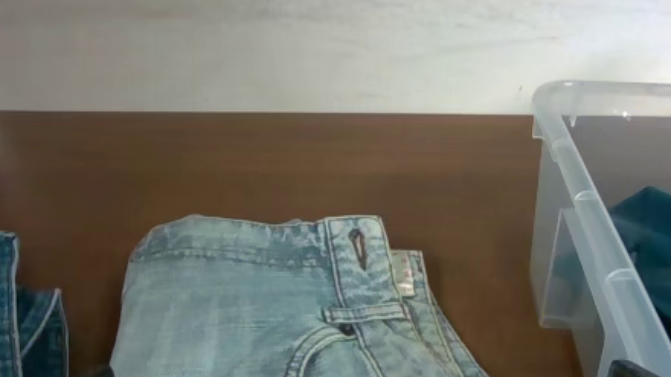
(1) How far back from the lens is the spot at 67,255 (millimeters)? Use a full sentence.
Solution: The distance between the lens and the spot at 67,255 is 414 millimeters.
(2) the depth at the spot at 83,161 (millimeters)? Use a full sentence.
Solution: From where the picture was taken, the spot at 83,161 is about 559 millimeters away.
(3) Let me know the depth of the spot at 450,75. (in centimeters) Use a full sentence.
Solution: From the viewpoint of this photo, the spot at 450,75 is 59.5 centimeters away.
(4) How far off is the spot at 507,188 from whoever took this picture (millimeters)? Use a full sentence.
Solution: The range from the camera to the spot at 507,188 is 466 millimeters.
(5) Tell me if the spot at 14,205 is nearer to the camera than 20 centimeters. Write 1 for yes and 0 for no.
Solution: 0
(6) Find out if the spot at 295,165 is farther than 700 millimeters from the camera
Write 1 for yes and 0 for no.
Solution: 0
